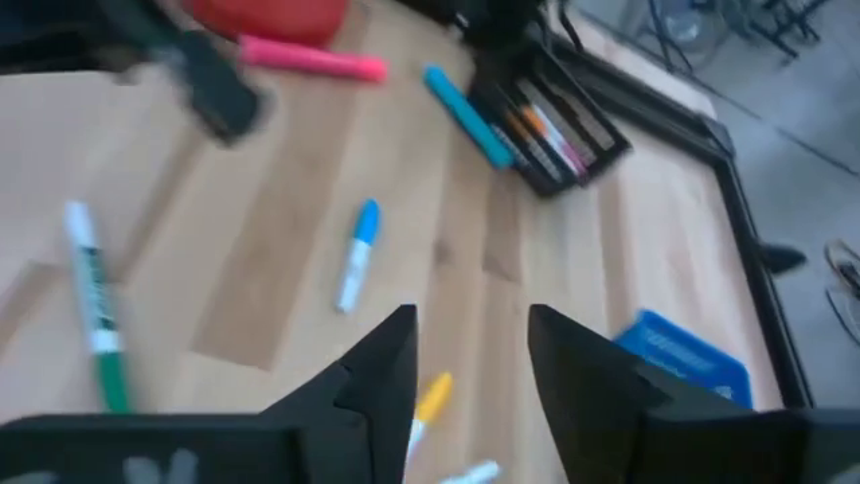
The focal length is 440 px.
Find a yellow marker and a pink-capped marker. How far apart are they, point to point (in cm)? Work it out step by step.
Yellow marker: at (434, 401), depth ≈ 27.6 cm
Pink-capped marker: at (264, 53), depth ≈ 33.8 cm
Offset in the image plane ≈ 28.1 cm
Depth offset = 33.8 - 27.6 = 6.2 cm
Straight-line distance = √(offset in the image plane² + depth offset²) = √(28.1² + 6.2²) = 28.8 cm
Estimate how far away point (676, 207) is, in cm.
52.2
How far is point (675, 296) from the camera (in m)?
0.445
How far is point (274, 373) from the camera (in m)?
0.252
